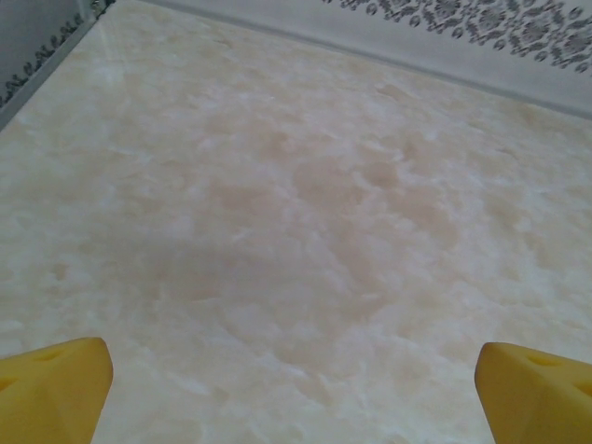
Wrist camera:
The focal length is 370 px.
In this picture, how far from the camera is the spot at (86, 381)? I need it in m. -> About 0.084 meters
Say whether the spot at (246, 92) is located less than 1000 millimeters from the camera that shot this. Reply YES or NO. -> YES
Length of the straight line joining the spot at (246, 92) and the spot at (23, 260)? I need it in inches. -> About 10.5 inches
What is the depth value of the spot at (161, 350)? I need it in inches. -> About 9.7 inches
